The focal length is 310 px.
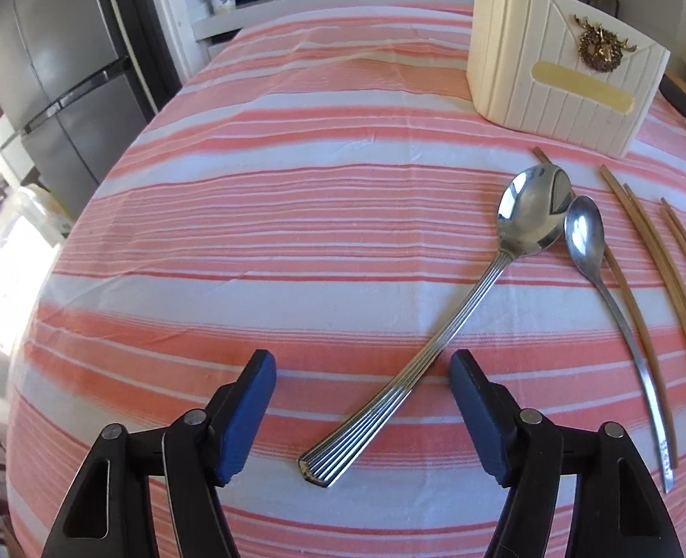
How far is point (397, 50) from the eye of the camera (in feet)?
0.963

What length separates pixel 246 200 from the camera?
0.584ft

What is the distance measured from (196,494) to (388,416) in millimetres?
78

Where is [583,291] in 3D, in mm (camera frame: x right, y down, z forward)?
(125, 7, 125)

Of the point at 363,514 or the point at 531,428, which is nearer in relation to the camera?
the point at 531,428

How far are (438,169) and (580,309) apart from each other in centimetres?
11.7

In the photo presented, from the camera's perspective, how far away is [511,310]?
12.6 centimetres

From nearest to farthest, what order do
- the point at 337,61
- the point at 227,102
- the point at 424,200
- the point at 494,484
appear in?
the point at 494,484 → the point at 424,200 → the point at 227,102 → the point at 337,61

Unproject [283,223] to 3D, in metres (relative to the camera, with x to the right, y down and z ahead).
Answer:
(-0.033, -0.030, 0.165)

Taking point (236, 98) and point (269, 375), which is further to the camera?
point (236, 98)

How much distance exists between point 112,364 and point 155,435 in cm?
9.3

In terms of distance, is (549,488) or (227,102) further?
(227,102)

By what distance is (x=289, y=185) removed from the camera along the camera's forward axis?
0.592 feet

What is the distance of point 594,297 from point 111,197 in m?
0.357

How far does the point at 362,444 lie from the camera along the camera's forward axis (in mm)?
105

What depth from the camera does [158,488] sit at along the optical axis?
0.317 feet

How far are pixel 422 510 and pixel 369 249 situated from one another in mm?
119

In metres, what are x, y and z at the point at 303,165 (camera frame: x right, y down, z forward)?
(-0.026, -0.072, 0.188)

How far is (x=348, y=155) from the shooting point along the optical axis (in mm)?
190

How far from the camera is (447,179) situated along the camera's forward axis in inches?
6.74

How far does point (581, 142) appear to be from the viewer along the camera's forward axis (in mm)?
181

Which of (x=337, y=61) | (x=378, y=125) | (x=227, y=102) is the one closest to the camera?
(x=378, y=125)

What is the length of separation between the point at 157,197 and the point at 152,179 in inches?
1.19
